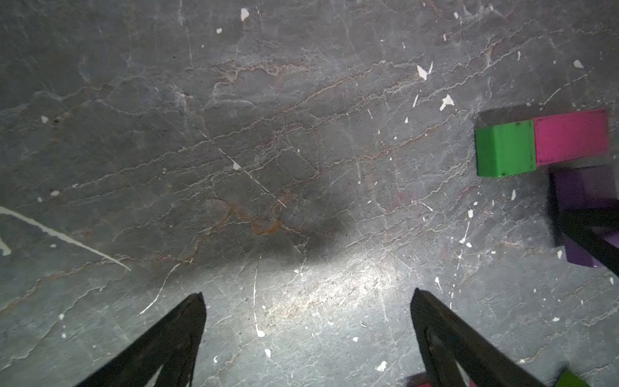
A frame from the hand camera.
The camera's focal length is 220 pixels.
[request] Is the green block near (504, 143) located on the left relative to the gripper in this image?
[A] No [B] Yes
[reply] A
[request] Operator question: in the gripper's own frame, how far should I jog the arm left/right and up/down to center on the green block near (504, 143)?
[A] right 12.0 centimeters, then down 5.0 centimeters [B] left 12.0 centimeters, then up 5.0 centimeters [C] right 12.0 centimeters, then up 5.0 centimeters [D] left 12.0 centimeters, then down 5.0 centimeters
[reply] C
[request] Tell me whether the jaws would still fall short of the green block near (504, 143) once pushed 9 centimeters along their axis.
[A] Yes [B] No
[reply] B
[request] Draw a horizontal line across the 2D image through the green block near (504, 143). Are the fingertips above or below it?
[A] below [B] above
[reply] A
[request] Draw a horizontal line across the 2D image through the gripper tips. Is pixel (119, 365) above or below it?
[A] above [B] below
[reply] B
